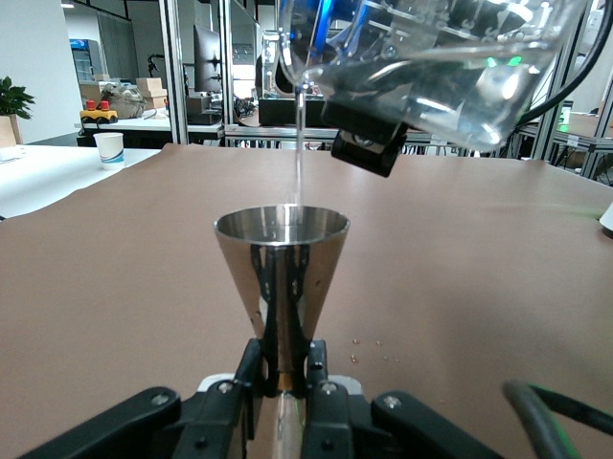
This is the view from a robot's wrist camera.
How far is the surface at (448, 122) from where the picture was taken in millimeters? Answer in JSON.

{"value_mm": 189}

How far is the surface at (359, 116) from where the picture was taken in millimeters? Answer in JSON.

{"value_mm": 213}

How far is the surface at (568, 44) from where the picture was taken in millimeters? Answer in JSON.

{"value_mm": 1075}

